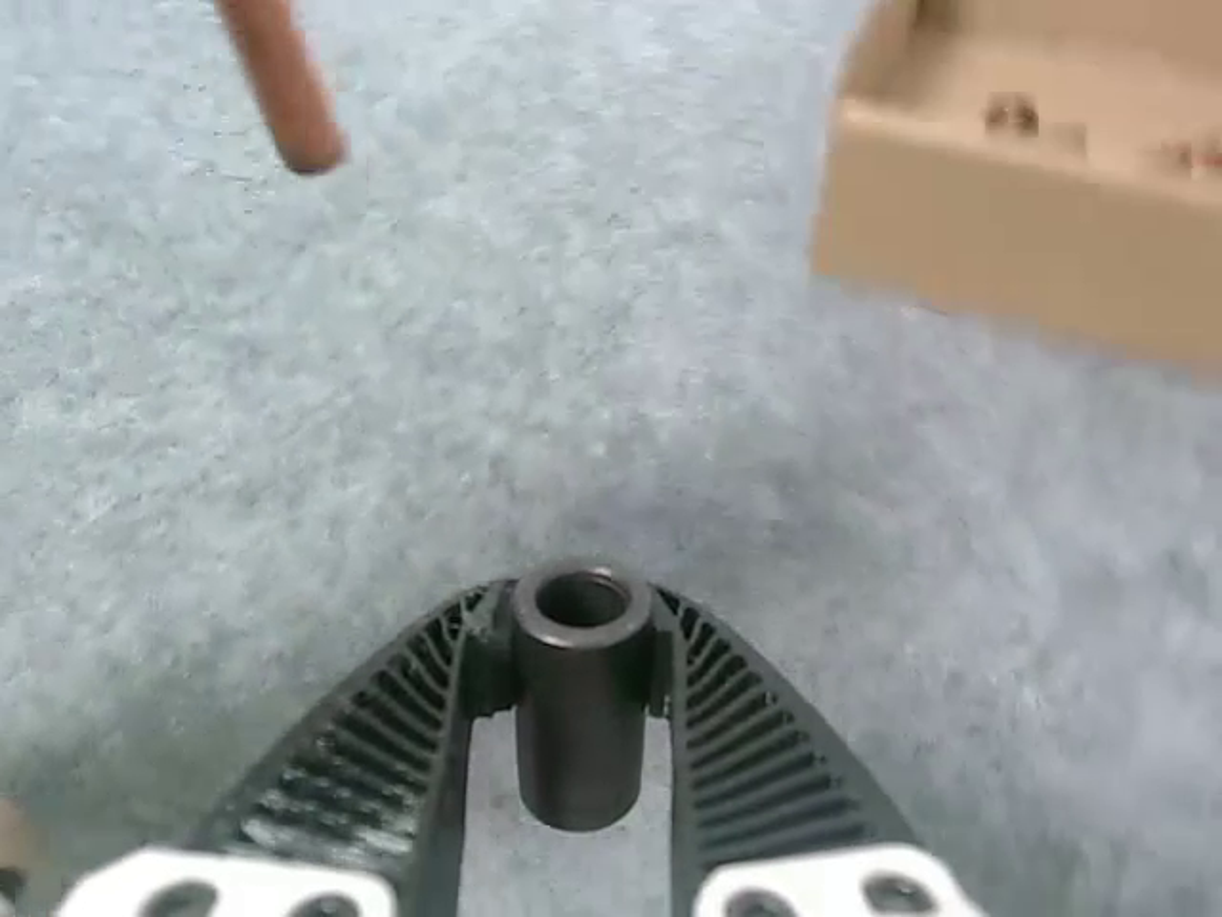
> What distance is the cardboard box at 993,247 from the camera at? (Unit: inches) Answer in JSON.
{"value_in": 11.5}
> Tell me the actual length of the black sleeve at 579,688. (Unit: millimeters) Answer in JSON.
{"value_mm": 42}
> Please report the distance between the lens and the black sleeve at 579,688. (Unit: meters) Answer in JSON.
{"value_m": 0.118}
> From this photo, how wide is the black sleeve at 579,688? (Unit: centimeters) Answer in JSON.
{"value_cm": 1.9}
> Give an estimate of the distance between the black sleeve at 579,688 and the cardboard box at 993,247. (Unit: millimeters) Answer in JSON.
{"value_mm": 241}
